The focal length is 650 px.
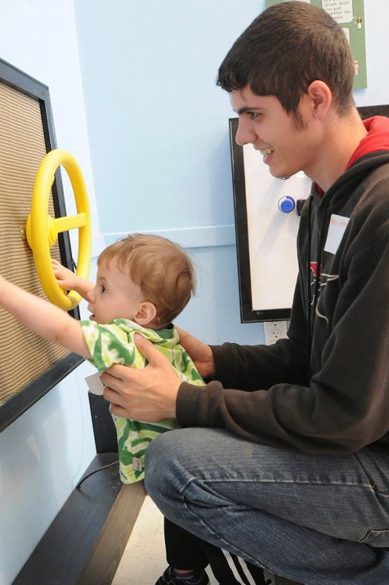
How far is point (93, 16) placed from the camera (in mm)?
2304

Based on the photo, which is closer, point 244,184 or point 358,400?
point 358,400

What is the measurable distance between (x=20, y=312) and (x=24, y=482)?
492mm

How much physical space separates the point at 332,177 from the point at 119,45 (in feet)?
4.37

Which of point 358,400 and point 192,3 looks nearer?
point 358,400

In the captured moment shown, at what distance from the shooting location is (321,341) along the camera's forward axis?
4.09ft

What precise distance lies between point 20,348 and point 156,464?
14.3 inches

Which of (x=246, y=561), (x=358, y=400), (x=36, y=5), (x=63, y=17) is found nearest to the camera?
(x=358, y=400)

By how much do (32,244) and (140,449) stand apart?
1.59 feet

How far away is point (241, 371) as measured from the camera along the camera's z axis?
150 centimetres

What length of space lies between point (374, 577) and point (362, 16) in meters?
1.81

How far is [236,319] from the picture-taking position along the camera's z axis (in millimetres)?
2424

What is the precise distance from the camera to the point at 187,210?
2.38 meters

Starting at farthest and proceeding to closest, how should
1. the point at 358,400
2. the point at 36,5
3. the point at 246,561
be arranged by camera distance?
1. the point at 36,5
2. the point at 246,561
3. the point at 358,400

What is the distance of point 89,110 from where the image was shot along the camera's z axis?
2.35 metres

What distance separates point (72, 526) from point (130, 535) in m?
0.25

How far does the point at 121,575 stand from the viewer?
1.54 metres

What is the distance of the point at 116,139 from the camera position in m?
2.36

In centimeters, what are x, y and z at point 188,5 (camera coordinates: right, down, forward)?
(-2, -98, 228)

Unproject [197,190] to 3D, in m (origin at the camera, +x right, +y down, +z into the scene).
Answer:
(0.01, -0.37, 2.37)

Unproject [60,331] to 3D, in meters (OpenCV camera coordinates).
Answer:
(-0.24, 0.07, 1.15)

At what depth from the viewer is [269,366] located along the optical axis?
1.51 metres

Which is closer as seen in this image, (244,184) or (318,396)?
(318,396)
